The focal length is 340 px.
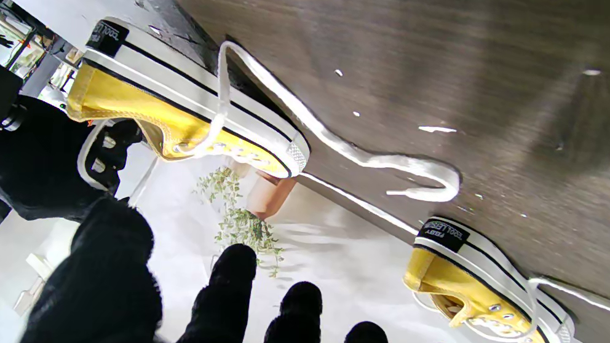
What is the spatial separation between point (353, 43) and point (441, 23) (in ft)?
0.14

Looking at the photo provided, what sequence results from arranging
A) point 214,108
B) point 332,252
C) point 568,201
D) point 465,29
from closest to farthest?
point 465,29 → point 568,201 → point 214,108 → point 332,252

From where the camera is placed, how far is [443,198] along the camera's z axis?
231 millimetres

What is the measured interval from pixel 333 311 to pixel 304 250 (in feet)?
0.37

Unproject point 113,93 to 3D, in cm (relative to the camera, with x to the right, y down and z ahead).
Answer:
(-11.0, -4.5, 18.4)

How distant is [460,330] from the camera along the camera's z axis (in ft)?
1.53

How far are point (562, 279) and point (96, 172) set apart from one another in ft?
1.24

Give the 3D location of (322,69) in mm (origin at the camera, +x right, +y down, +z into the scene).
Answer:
(9, -53, 175)

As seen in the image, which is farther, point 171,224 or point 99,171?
point 171,224

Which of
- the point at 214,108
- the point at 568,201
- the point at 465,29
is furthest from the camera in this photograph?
the point at 214,108

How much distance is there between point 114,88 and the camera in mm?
183

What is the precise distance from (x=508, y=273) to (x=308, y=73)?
8.61 inches

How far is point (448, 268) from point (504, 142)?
0.492 feet

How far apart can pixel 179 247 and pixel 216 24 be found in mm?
600

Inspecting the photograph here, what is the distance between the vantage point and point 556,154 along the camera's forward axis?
5.11 inches

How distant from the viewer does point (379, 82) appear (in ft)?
0.51

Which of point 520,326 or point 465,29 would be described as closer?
point 465,29

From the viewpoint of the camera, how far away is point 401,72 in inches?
5.45

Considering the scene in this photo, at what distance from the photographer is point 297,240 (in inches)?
23.98

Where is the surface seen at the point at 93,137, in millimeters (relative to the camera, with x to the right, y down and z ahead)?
(-180, -29, 271)

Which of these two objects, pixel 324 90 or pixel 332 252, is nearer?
pixel 324 90

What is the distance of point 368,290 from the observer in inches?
20.98

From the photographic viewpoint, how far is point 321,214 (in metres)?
0.61
